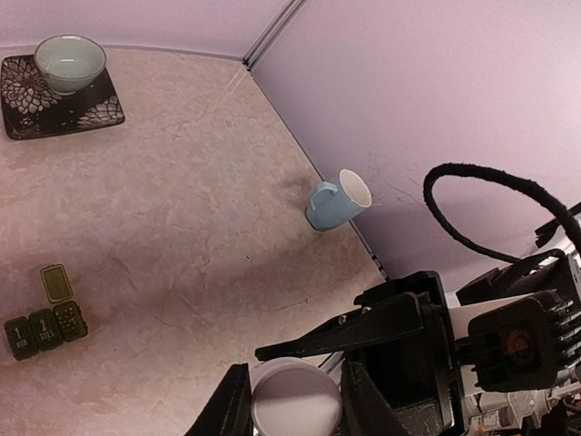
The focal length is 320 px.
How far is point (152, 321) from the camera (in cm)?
34.1
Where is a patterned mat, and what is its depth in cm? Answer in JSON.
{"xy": [27, 114], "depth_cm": 33.5}
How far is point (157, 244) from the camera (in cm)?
39.8
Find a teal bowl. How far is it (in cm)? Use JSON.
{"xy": [70, 62], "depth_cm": 38.8}
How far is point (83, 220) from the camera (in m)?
0.344
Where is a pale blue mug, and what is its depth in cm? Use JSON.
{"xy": [339, 201], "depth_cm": 54.9}
